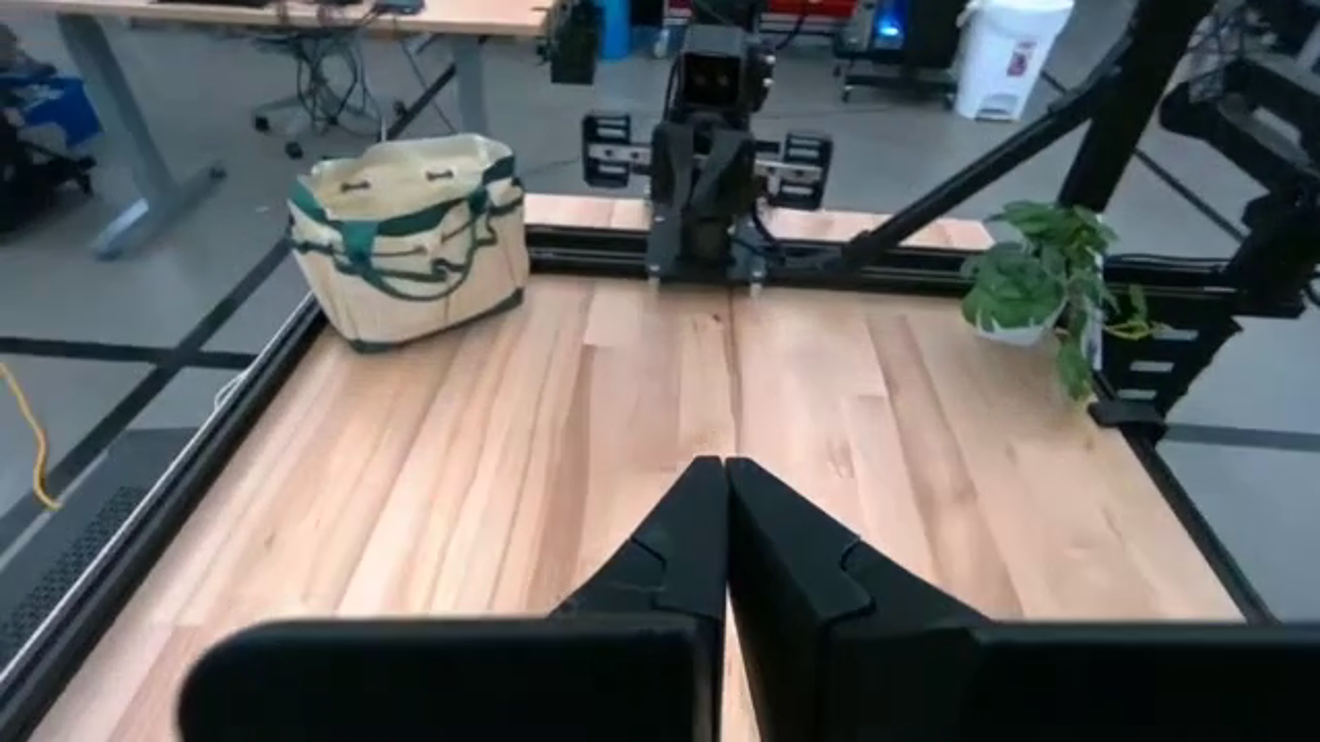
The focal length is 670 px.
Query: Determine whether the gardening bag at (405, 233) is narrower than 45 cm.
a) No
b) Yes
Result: b
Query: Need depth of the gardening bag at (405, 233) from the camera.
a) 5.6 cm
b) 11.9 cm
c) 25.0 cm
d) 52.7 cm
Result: d
